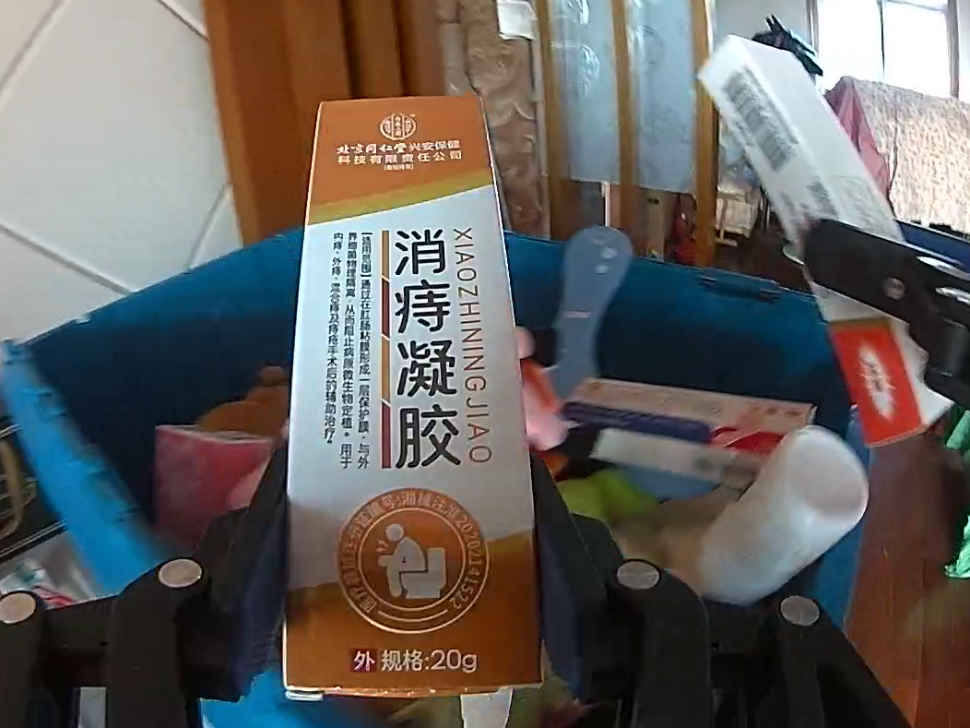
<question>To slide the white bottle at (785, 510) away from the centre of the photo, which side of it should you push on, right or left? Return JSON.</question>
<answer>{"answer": "left"}</answer>
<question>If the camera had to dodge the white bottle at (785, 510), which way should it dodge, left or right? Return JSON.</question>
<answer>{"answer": "left"}</answer>
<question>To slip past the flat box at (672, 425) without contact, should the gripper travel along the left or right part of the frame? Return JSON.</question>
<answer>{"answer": "left"}</answer>
